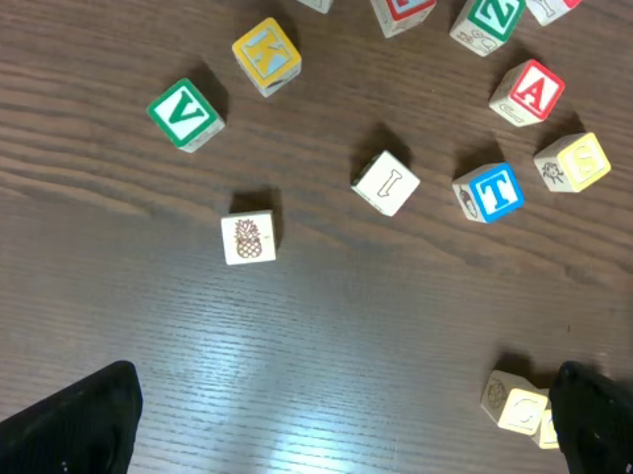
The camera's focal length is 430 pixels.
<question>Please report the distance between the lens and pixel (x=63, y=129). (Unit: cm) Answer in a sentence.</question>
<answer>Pixel (x=63, y=129) appears at a camera distance of 28.1 centimetres.</answer>
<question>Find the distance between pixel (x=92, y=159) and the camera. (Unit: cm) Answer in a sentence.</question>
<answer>As far as I can tell, pixel (x=92, y=159) is 28.4 centimetres from the camera.</answer>
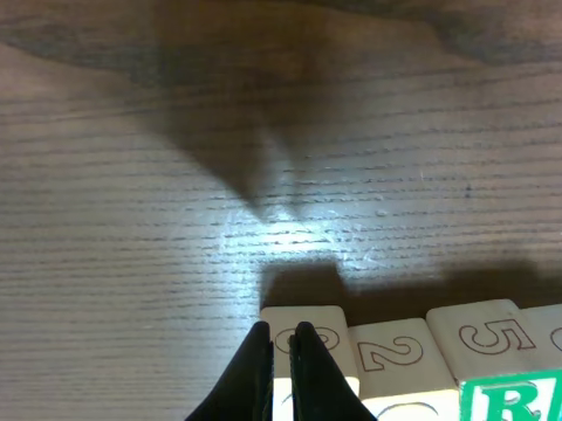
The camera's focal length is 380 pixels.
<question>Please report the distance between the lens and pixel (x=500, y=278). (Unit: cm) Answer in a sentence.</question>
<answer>Pixel (x=500, y=278) appears at a camera distance of 12.8 centimetres.</answer>
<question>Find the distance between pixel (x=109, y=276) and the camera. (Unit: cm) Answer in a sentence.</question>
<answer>As far as I can tell, pixel (x=109, y=276) is 12.7 centimetres from the camera.</answer>
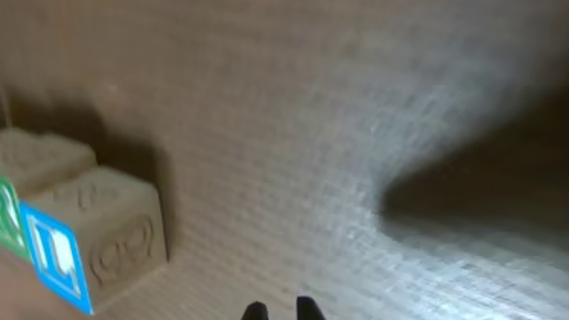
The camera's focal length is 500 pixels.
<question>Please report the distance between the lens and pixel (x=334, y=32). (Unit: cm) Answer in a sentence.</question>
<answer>Pixel (x=334, y=32) appears at a camera distance of 9.9 centimetres.</answer>
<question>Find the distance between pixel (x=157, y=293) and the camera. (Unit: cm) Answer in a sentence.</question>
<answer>As far as I can tell, pixel (x=157, y=293) is 17.5 centimetres from the camera.</answer>
